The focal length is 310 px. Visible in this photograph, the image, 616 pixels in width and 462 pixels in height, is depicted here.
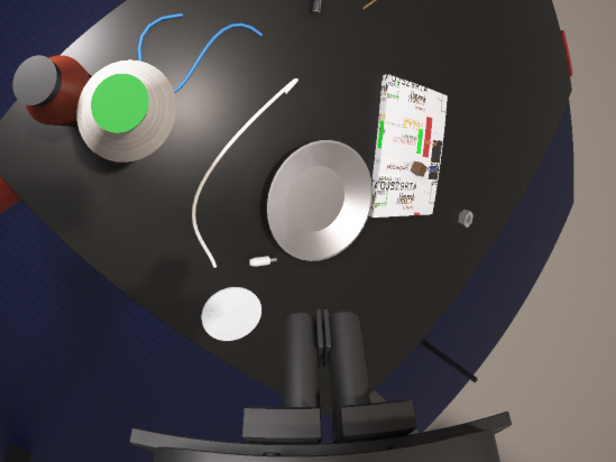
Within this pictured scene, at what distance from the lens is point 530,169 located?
76.4 centimetres

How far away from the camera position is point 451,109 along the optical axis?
50.7 centimetres

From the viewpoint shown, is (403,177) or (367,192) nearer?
(367,192)

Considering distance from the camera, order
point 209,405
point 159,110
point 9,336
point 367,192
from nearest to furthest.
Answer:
1. point 159,110
2. point 367,192
3. point 9,336
4. point 209,405

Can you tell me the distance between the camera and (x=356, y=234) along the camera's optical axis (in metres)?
0.443

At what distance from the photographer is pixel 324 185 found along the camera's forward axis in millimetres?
414

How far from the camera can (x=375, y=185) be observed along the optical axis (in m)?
0.453

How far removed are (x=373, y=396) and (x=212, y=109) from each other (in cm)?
260.8

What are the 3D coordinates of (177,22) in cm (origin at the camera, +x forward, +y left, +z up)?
(26.3, 13.8, 22.6)

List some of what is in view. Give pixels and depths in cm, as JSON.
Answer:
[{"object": "plug", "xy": [261, 260], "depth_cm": 39.4}, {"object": "bottle", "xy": [126, 111], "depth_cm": 12.5}, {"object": "coaster", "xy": [231, 313], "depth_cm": 40.2}, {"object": "plate", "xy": [320, 200], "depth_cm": 41.8}]

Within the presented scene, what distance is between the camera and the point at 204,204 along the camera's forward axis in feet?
1.134

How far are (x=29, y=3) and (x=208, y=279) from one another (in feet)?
4.411

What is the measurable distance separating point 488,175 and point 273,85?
54.7cm

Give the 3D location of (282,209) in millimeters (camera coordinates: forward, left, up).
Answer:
(388, 32, 27)

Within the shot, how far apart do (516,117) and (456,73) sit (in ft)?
1.013

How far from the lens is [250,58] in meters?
0.317

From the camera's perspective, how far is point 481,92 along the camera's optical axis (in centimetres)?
54.4
